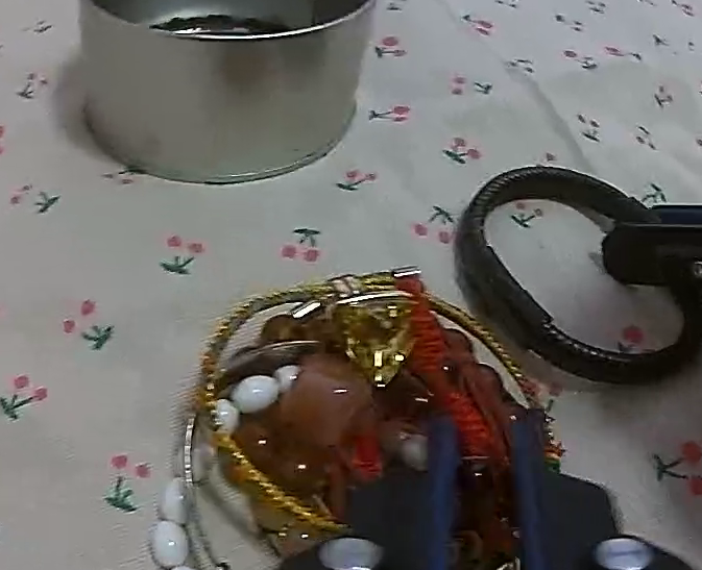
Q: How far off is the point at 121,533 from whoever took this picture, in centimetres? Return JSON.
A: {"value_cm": 12.6}
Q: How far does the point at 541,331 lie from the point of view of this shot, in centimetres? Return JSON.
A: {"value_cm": 16.3}
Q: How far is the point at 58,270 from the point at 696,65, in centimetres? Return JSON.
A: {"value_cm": 29.3}
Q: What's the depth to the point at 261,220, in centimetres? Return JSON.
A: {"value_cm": 18.2}
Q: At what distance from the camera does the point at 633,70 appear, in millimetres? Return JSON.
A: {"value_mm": 254}
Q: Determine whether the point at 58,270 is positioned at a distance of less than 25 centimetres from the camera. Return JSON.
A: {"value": true}
